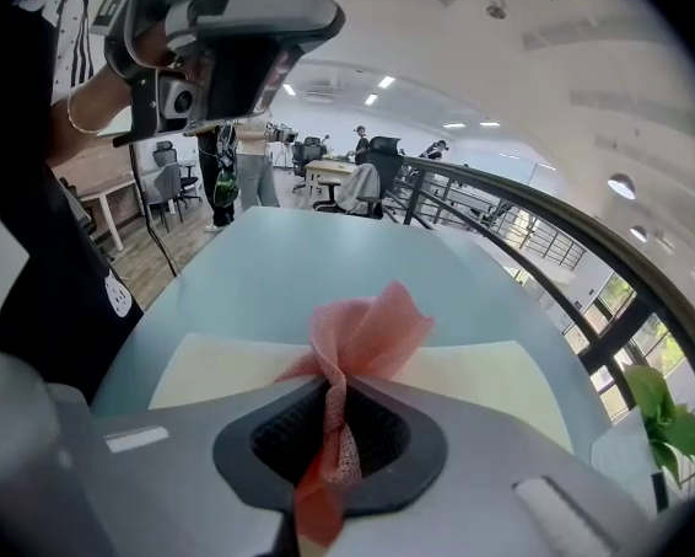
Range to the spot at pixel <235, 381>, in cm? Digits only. 14.4
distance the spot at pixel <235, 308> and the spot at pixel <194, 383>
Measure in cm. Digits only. 10.8
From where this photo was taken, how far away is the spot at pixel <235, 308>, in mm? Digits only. 218
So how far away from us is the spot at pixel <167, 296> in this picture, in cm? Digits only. 19.9
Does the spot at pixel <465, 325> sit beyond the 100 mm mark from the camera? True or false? True.
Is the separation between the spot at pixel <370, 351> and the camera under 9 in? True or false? True.
